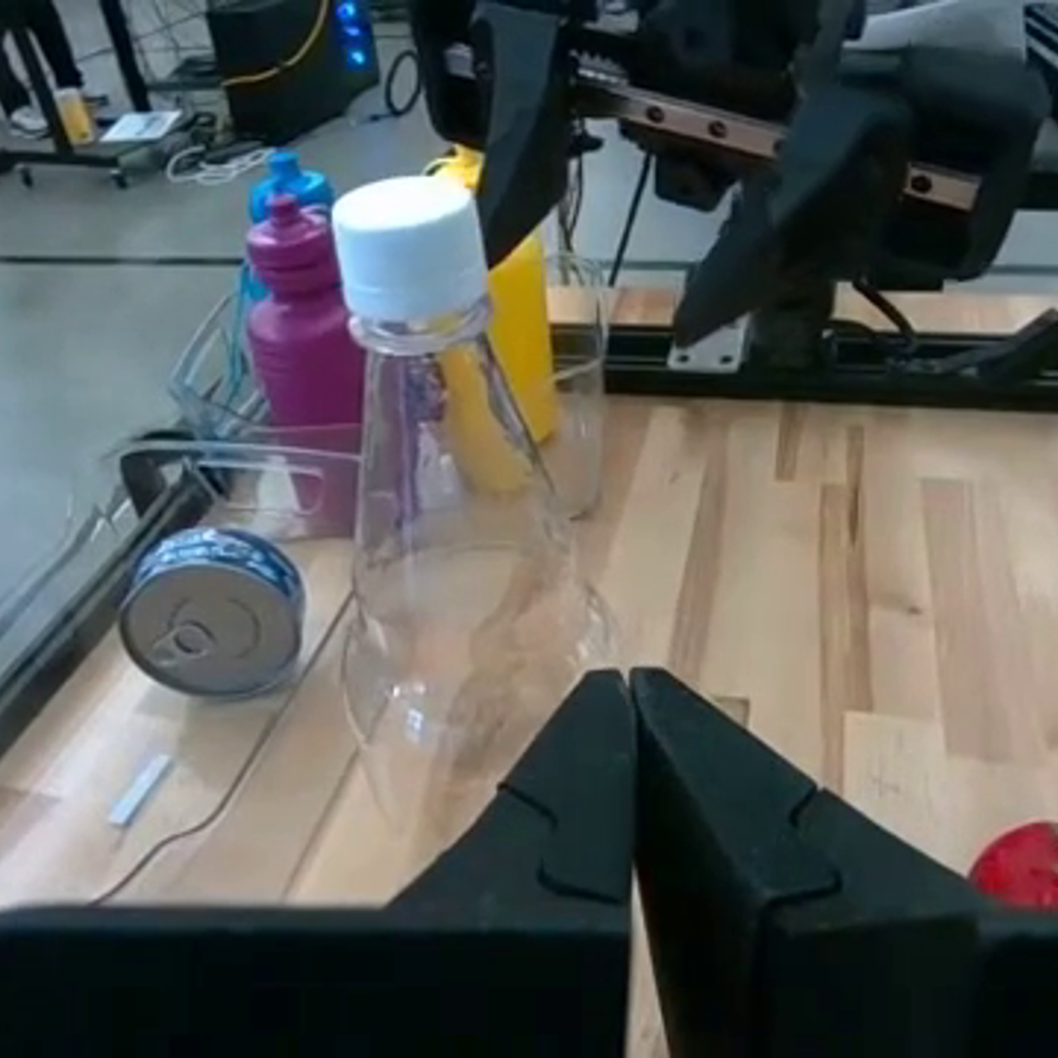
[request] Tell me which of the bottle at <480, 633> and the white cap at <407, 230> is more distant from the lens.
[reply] bottle
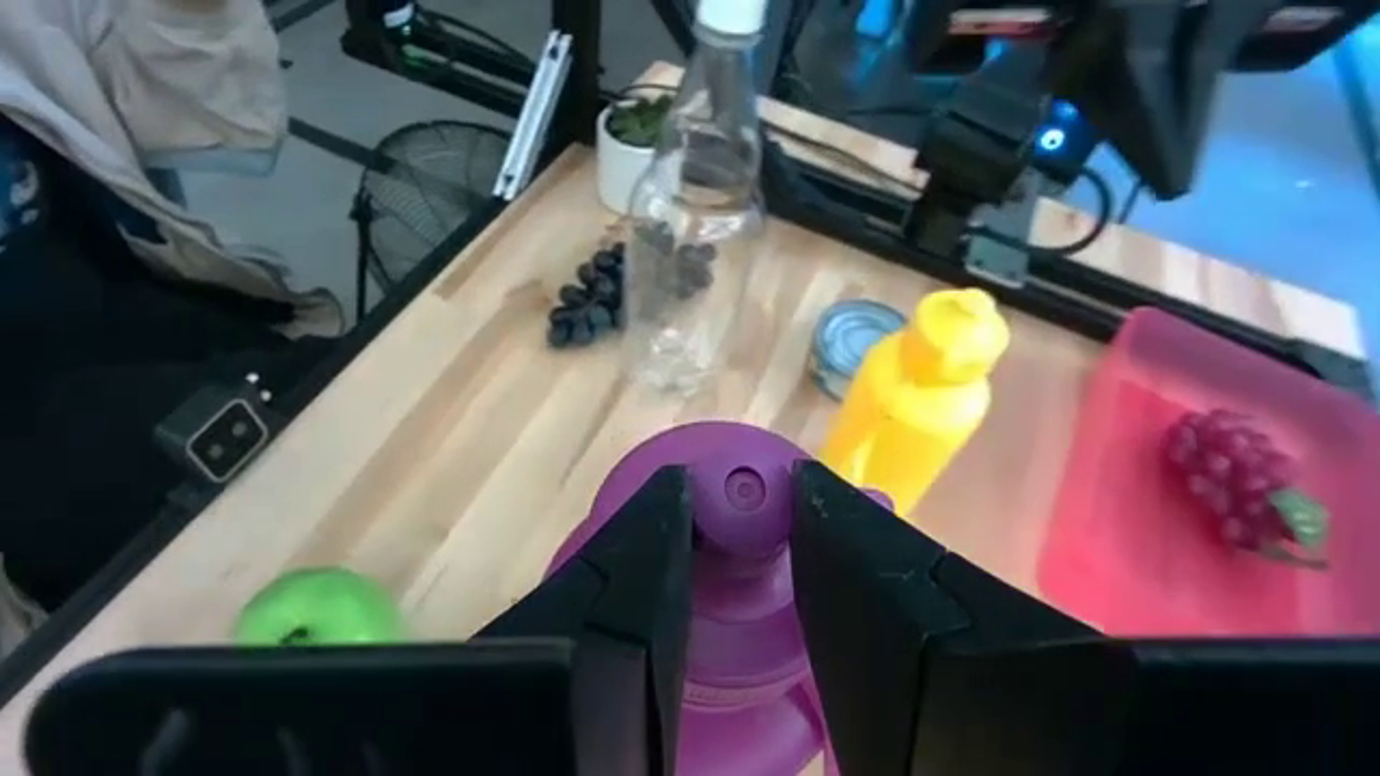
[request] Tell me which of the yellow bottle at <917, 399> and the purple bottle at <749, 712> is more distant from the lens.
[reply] yellow bottle
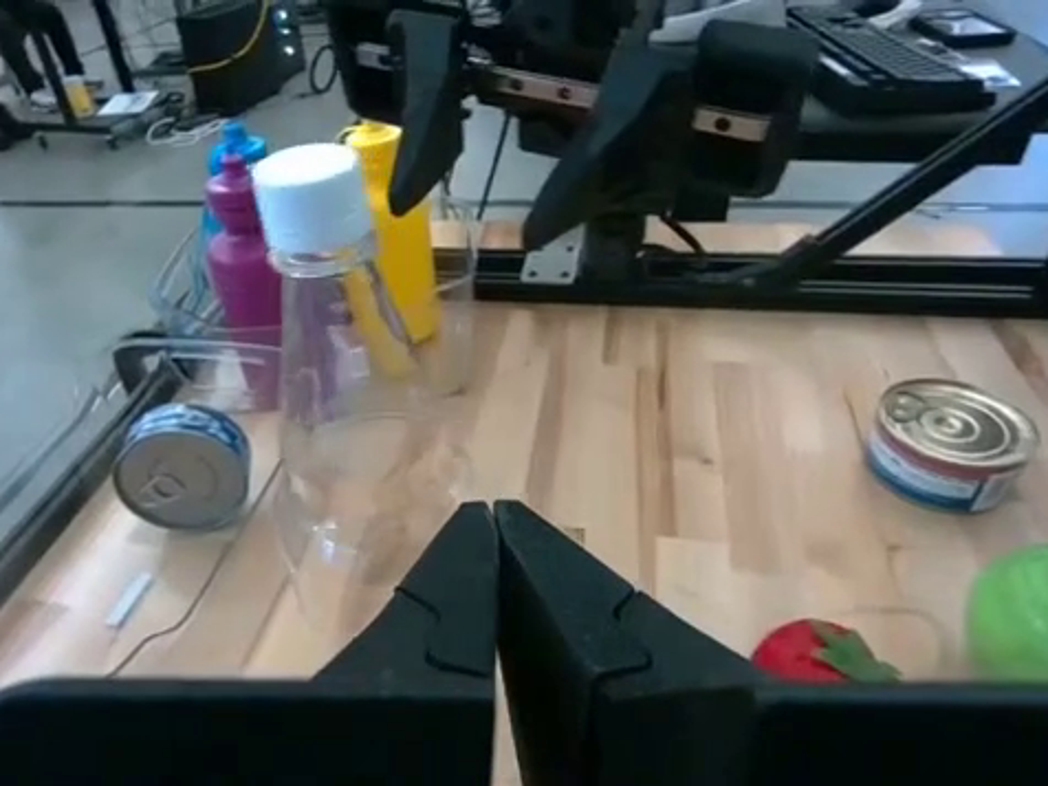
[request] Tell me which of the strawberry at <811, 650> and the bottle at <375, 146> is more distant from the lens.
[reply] bottle
